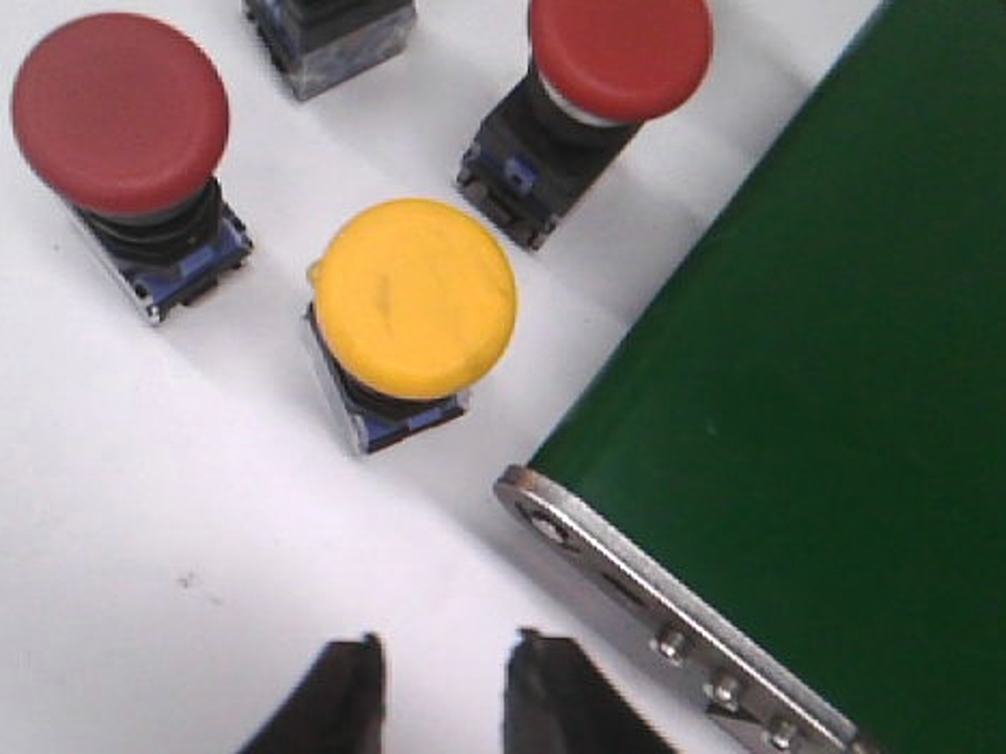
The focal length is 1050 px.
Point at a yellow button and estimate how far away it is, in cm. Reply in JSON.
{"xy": [414, 287], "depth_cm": 19.6}
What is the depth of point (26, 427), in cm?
25.3
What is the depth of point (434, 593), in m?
0.263
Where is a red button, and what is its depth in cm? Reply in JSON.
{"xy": [117, 104], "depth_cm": 19.2}
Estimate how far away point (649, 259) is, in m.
0.284
